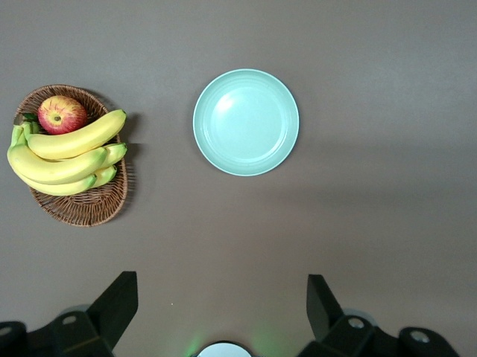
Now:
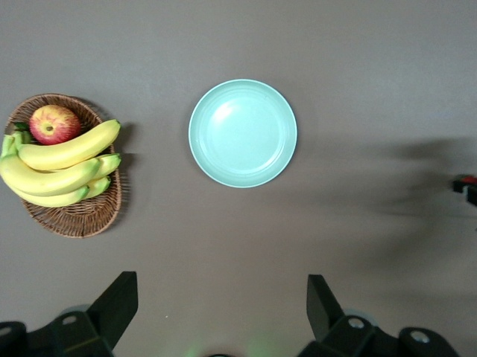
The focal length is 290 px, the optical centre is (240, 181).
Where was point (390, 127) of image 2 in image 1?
[391, 116]
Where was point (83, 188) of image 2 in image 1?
[91, 177]
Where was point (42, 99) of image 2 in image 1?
[49, 90]
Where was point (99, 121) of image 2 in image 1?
[105, 111]
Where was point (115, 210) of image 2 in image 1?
[122, 198]
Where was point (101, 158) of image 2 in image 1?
[108, 148]
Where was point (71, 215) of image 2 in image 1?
[78, 204]
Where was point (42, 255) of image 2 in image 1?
[50, 244]
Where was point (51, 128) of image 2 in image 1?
[59, 118]
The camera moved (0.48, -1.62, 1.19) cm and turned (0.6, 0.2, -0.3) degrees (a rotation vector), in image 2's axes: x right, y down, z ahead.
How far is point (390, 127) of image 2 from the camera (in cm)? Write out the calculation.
Match in image 1: (391, 116)
Lens distortion: small
Without the rotation = (391, 116) rotated by (-0.6, -0.2, 0.3) degrees = (390, 120)
Parallax in y = 120 - 127 = -7 px, too small to triangulate
Estimated depth ≈ 54.5 cm
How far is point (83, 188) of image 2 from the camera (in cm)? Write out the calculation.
Match in image 1: (91, 177)
Lens distortion: small
Without the rotation = (91, 177) rotated by (-0.6, -0.2, 0.3) degrees = (90, 179)
Parallax in y = 179 - 188 = -9 px, too small to triangulate
Estimated depth ≈ 51.0 cm
